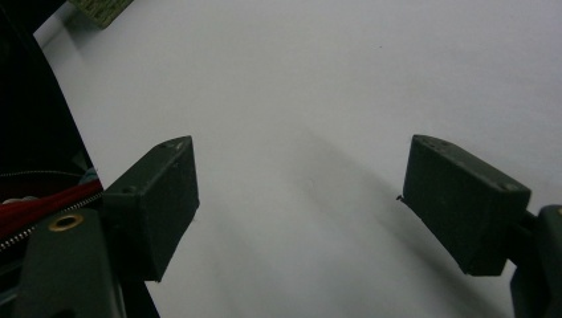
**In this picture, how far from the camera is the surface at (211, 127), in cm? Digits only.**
19.5

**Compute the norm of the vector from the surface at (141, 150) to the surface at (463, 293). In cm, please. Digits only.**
21.3

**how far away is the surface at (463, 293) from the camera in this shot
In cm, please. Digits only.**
10.0

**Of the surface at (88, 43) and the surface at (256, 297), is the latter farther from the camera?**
No.

